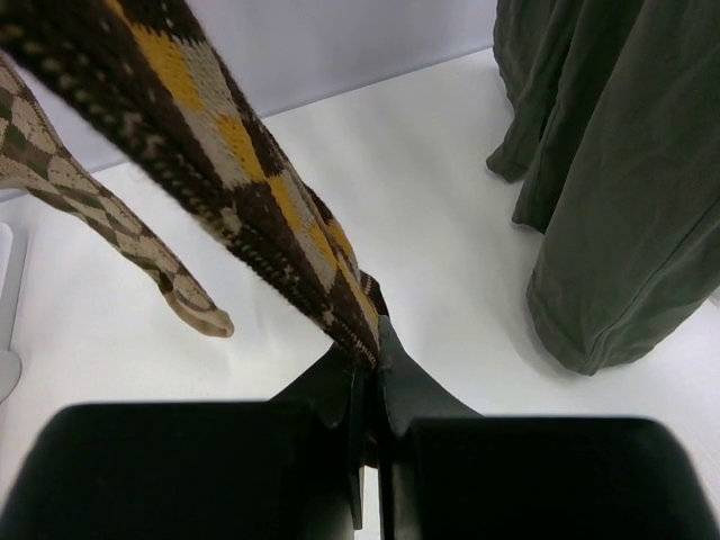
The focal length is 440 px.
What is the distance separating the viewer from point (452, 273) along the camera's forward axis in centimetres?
40.5

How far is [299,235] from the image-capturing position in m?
0.073

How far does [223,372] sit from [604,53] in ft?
1.223

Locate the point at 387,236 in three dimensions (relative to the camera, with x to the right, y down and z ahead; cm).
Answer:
(2.2, -3.4, 43.9)

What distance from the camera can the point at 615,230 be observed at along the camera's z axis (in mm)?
250

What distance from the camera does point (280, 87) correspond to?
1.889 ft

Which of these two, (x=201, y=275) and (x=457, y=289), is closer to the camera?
(x=457, y=289)

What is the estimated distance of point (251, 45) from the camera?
526 millimetres

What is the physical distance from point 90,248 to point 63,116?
17.2 centimetres

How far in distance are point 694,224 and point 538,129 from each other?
21.3cm

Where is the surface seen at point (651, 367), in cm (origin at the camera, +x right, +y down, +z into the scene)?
(22.1, 7.4, 33.5)

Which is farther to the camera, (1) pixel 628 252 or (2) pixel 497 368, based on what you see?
(2) pixel 497 368

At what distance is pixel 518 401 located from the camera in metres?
0.333

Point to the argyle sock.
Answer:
[260, 169]

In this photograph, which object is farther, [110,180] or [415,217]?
[110,180]

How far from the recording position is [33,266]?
1.547 ft

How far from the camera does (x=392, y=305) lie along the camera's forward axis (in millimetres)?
393

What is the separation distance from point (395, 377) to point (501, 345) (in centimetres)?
29.0
